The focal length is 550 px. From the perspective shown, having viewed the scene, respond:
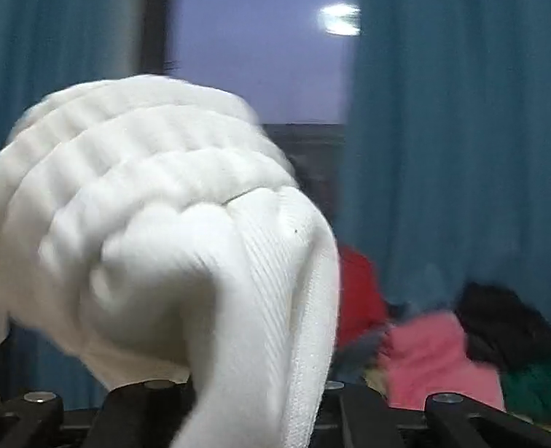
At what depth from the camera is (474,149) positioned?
1.686 m

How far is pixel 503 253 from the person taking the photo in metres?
1.678

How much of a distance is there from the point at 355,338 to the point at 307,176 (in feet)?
2.411

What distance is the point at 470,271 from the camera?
1692 mm

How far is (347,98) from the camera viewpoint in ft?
5.687

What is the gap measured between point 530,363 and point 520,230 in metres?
0.527

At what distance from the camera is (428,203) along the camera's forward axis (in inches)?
67.42

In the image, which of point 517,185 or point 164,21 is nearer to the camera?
point 517,185

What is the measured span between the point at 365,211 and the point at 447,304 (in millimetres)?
391

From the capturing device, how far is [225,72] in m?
2.087

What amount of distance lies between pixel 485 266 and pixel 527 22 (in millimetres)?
832

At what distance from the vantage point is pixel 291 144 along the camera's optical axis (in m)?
2.009

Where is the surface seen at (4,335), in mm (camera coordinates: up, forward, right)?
(-339, 1511, -822)

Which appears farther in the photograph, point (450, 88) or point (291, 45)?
point (291, 45)

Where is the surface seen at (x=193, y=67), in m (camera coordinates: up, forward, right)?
(0.622, 2.120, -0.322)

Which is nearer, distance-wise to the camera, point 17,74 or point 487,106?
point 487,106

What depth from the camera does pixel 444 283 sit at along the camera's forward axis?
1.684m

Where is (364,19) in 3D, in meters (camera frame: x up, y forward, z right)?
(0.678, 1.733, 0.300)

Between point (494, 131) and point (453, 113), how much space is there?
15.0cm

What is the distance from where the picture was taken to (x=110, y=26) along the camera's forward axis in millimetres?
1939

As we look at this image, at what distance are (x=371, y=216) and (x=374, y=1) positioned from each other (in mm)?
720
